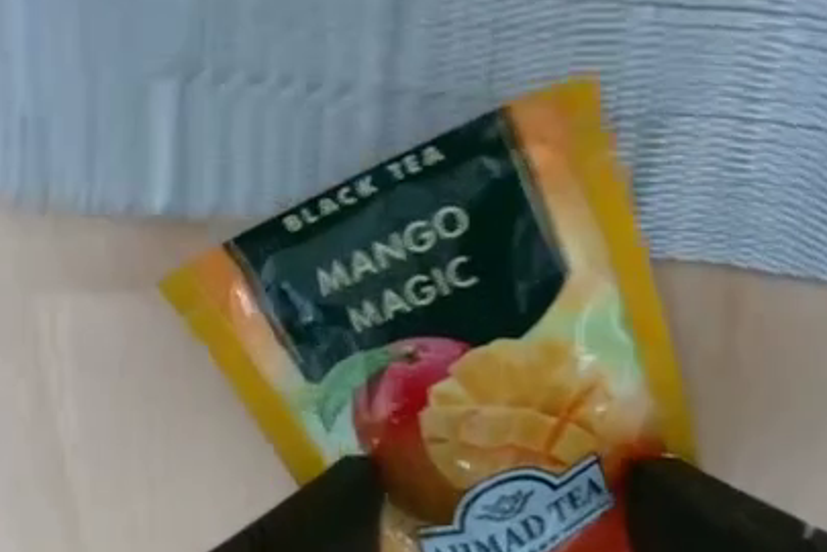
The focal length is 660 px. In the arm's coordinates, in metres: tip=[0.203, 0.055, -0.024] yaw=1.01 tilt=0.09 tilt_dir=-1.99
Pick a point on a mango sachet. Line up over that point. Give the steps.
Mango sachet: pixel (456, 354)
Where the gripper would land: (508, 470)
Error right in the image ≈ -0.007 m
Error up in the image ≈ 0.025 m
Image right, in the arm's axes = (cos(yaw), sin(yaw)) = (cos(1.01), sin(1.01)) = (0.532, 0.847)
Image up, in the arm's axes = (-sin(yaw), cos(yaw)) = (-0.847, 0.532)
Move = error right × image right + error up × image up = -0.007 × (0.532, 0.847) + 0.025 × (-0.847, 0.532) = (-0.025, 0.007) m
New position = tip + move = (0.203, 0.055) + (-0.025, 0.007) = (0.178, 0.062) m
Length of the move = √((-0.025)² + 0.007²) = 0.026 m
Lined up already (within 0.02 m)? 0.026 ≥ 0.02, so no
